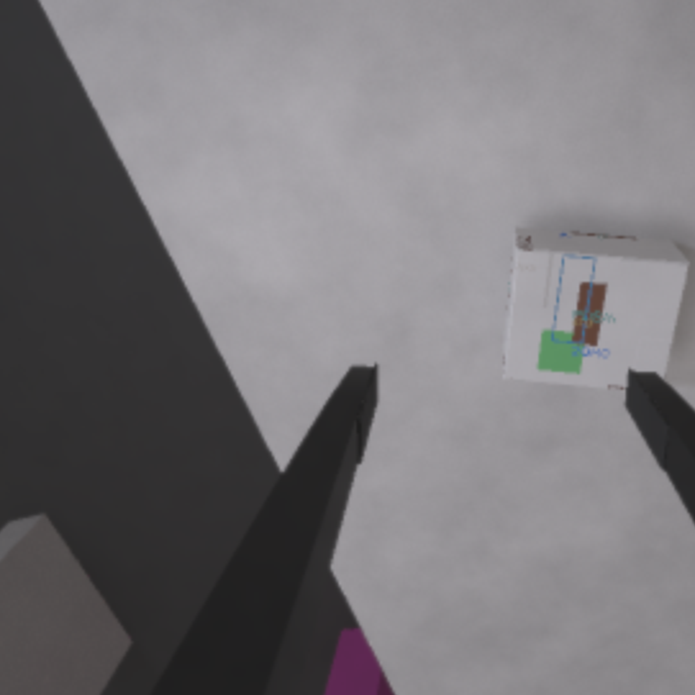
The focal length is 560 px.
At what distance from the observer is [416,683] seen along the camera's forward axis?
374 mm

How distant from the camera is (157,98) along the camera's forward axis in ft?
0.744

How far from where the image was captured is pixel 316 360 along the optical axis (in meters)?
0.274

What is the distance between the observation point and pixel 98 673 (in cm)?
166.1

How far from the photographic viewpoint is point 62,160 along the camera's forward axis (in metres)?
1.086

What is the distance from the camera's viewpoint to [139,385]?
4.330 ft
